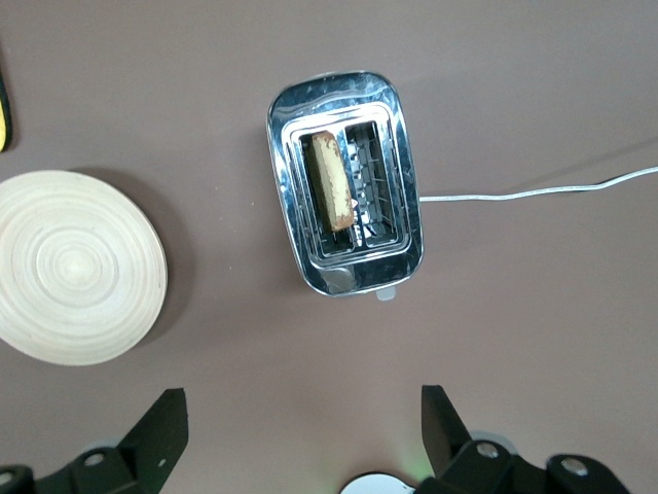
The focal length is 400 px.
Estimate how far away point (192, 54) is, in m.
0.570
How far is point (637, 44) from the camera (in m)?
0.591
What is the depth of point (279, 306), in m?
0.652
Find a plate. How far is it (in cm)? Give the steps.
Location: (83, 262)
Edge pixels: (83, 175), (83, 364)
Span in pixels = 364 - 175 = 189 px
Real span: about 30.5 cm
Depth = focal length * real span / span in pixels = 400 * 30.5 / 189 = 64.6 cm
